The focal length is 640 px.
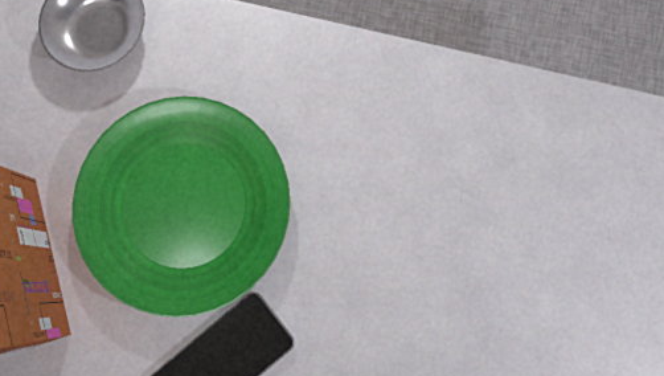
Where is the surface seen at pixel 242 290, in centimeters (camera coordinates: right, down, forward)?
(-10.0, 11.2, 70.4)

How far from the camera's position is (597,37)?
1.422 meters

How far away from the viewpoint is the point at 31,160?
0.745 m

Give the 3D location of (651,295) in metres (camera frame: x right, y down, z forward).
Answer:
(0.339, 0.113, 0.735)

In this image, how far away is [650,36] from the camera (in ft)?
4.671

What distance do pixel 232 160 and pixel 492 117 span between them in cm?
30.9

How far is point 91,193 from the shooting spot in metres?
0.723

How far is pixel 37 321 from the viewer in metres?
0.640

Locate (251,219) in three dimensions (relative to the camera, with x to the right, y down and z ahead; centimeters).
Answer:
(-9.4, 3.5, 73.2)

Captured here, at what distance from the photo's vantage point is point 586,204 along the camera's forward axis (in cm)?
74.8

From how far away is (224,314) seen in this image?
0.715 m

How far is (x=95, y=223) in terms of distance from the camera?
28.36 inches

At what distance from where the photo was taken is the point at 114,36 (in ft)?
2.513
